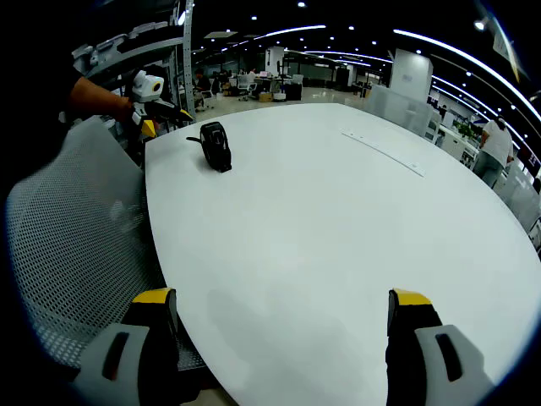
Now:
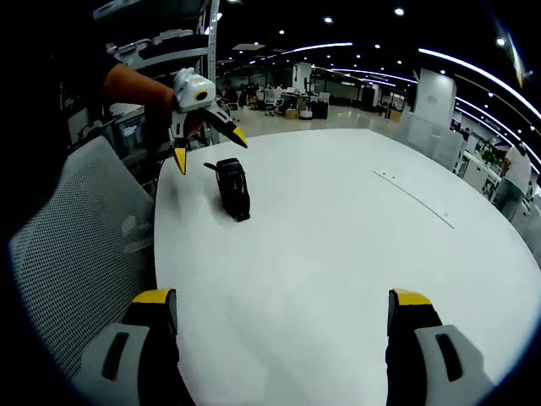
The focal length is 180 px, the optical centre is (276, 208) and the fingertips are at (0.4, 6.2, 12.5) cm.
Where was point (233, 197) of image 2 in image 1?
[216, 153]
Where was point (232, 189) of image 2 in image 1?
[216, 144]
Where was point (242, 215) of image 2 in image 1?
[225, 166]
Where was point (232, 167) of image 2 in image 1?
[215, 127]
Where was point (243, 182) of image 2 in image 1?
[224, 138]
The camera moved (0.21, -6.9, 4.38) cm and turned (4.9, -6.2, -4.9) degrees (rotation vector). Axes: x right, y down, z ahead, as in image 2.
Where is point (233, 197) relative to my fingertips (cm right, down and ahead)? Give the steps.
Same point in image 1: (216, 153)
Lens distortion: too large to triangulate
Estimated depth ≈ 29.8 cm
Right of the camera ≈ -7.3 cm
Down from the camera ≈ -1.8 cm
Offset = (right, down, depth) - fingertips = (-7.3, -1.8, 29.8) - (0.4, 6.2, 12.5) = (-7.7, -8.0, 17.3) cm
Between the fingers? no
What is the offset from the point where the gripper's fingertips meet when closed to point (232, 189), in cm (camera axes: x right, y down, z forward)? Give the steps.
Same point in image 1: (216, 144)
Lens distortion: too large to triangulate
Estimated depth ≈ 29.2 cm
Right of the camera ≈ -7.3 cm
Down from the camera ≈ -3.2 cm
Offset = (right, down, depth) - fingertips = (-7.3, -3.2, 29.2) - (0.4, 6.2, 12.5) = (-7.7, -9.4, 16.7) cm
Between the fingers? no
